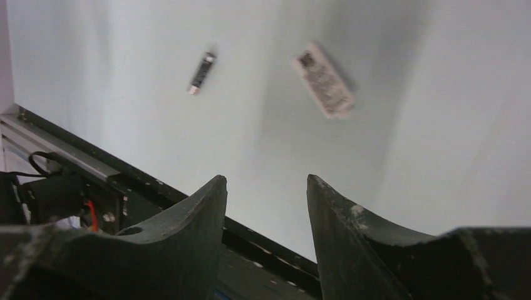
How much distance separates the camera from the dark battery (inches)? A rough figure will do. Format: JSON
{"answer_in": 10}
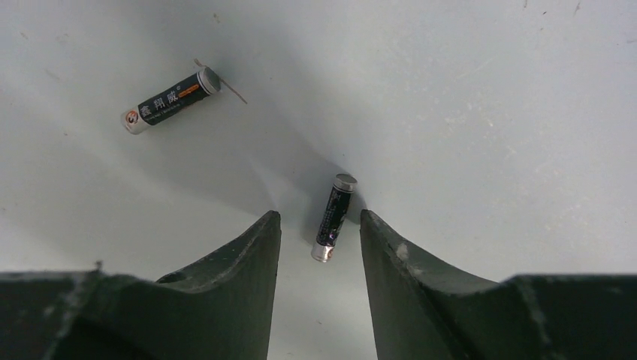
How much distance separates the camera from the dark battery @ (200, 85) (inches)? A rough figure will do. Format: JSON
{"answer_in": 5}
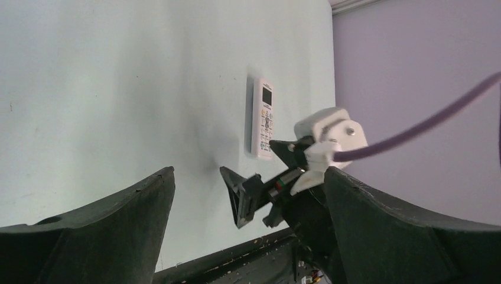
How much distance separates the camera from the slim white plastic remote control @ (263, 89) (inches)? A rough figure will do. Format: JSON
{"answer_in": 16}
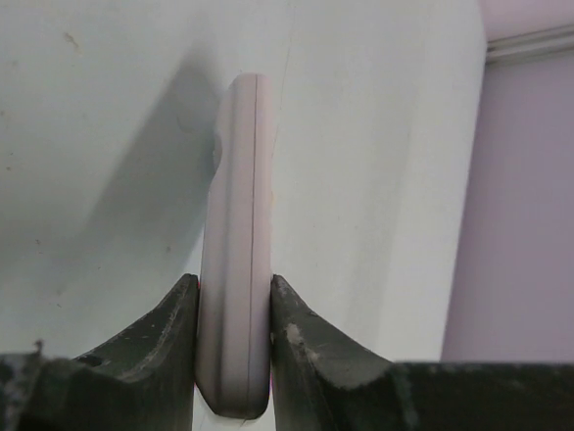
How much distance separates the camera from the slim white plastic remote control (inches)? A rough figure will do. Format: JSON
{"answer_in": 5}
